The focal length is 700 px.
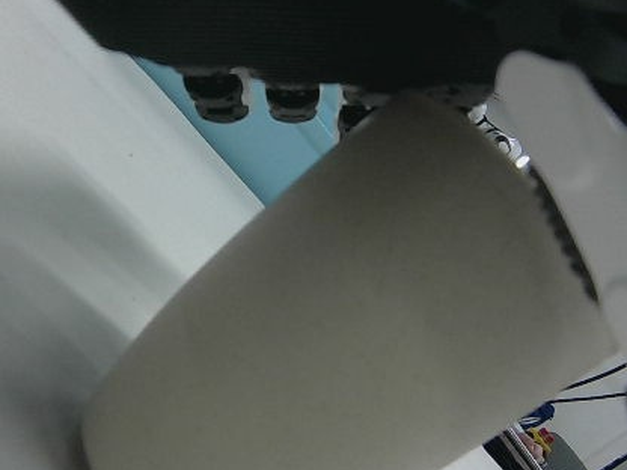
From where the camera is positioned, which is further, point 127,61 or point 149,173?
point 127,61

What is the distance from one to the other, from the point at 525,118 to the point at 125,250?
212 mm

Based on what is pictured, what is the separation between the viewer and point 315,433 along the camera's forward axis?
0.392 feet

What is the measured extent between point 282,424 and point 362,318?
2.5 cm

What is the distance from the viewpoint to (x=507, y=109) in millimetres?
81

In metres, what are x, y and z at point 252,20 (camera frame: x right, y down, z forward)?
(-0.008, -0.027, 0.088)

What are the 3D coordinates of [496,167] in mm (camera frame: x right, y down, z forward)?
(28, -10, 109)

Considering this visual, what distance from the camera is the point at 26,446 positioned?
0.471 feet

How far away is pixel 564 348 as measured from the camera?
0.111m

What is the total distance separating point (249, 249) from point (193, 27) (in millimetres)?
48

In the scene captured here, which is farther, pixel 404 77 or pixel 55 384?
pixel 55 384

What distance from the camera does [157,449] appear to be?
13.2 cm

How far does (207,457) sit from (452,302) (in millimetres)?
55

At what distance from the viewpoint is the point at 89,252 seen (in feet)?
0.777

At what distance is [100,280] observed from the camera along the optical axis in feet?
0.749

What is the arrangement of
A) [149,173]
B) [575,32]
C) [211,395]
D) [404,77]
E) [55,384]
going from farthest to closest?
1. [149,173]
2. [55,384]
3. [211,395]
4. [404,77]
5. [575,32]

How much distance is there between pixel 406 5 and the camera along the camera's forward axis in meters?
0.087

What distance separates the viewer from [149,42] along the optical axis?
0.092 metres

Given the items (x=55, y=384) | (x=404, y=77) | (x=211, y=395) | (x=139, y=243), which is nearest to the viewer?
(x=404, y=77)

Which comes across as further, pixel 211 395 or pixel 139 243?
pixel 139 243

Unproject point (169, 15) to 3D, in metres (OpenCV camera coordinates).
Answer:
(-0.018, -0.027, 0.088)

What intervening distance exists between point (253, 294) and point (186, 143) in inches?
15.67

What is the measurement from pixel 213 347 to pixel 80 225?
138mm
